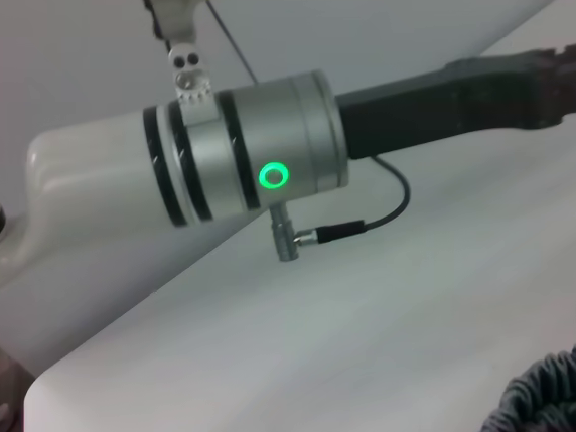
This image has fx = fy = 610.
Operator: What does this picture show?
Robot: It shows a pale and silver robotic-looking arm with a black part attached, in front of a plain light surface.
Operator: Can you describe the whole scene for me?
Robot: A robot arm or similar device with a silver cylindrical section crosses the upper part of the view, with a lit green ring on its side and a cable plugged in below. A black part extends from it to the right, and a pale, plain surface fills most of the background. Some dark gathered fabric shows in the bottom right corner.
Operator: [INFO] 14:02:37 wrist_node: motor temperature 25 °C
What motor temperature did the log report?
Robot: The log reported 25 °C.
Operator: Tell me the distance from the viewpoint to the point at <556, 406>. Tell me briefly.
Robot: Looks like 35.1 cm.
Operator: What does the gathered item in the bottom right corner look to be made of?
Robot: It looks like dark, ruched fabric.
